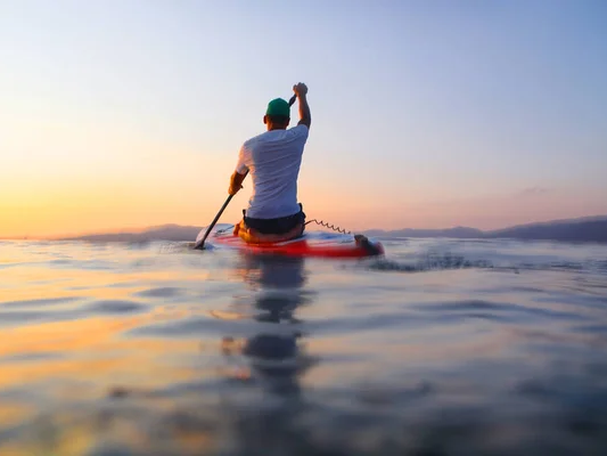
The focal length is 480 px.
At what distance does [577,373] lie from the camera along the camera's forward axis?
152cm

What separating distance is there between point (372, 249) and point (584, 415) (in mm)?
4879

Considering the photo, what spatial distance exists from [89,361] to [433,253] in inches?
256

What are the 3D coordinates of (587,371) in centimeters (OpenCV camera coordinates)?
(90, 45, 154)

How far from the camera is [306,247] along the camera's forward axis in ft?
19.3

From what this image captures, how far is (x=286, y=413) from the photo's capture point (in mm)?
1188

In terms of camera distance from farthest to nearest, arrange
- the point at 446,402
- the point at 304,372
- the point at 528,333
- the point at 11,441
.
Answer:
the point at 528,333 → the point at 304,372 → the point at 446,402 → the point at 11,441

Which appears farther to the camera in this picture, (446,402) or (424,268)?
(424,268)

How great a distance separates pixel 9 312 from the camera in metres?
2.58

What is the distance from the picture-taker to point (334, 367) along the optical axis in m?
1.55

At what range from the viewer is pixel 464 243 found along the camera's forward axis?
1214cm

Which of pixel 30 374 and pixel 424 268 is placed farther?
pixel 424 268

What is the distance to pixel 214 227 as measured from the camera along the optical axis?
804cm

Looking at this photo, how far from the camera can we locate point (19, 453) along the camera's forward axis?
39.6 inches

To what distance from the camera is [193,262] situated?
206 inches

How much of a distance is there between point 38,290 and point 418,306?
8.62 feet

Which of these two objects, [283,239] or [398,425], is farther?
[283,239]

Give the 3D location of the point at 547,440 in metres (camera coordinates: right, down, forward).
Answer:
(0.53, 0.47, 1.06)

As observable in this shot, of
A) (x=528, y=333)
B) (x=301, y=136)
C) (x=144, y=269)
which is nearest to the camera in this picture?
(x=528, y=333)

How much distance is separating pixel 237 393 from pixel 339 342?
0.64 metres

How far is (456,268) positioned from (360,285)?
6.06 feet

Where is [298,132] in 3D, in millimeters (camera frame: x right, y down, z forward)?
(-56, -1152, 5863)

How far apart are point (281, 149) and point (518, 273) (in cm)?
295
